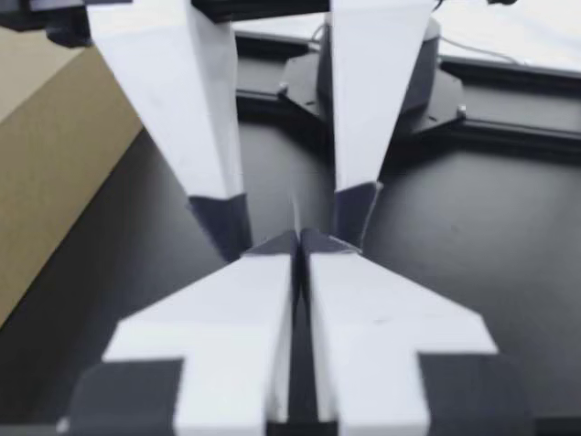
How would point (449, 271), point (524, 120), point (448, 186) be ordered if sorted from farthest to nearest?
point (524, 120) > point (448, 186) > point (449, 271)

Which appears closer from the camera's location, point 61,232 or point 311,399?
point 311,399

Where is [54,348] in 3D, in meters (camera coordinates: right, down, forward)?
(-0.147, 0.082, 0.369)

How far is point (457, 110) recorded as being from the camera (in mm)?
596

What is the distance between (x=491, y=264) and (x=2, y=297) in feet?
1.136

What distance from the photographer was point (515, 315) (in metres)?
0.408

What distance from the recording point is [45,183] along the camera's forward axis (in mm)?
406

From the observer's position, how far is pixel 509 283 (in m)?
0.433

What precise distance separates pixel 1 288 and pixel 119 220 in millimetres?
115

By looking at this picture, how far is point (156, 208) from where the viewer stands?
48.4 centimetres

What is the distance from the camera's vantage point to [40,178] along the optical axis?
0.397 m

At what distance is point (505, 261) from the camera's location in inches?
17.80

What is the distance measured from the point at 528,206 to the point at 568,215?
0.114ft

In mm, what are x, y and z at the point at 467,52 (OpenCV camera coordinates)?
(234, -220, 767)

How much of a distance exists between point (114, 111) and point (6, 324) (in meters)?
0.205

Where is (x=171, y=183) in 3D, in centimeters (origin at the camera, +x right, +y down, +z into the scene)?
(-10.4, -3.0, 51.3)

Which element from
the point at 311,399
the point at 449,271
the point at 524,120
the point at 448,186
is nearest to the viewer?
the point at 311,399

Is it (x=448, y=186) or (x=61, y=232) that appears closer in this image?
(x=61, y=232)

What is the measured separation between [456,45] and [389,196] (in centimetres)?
36.0

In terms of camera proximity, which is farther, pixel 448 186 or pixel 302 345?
pixel 448 186

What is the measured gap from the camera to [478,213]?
49.9cm

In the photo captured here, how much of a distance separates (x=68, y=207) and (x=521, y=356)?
34.1 centimetres

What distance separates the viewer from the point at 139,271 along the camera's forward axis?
1.396 ft
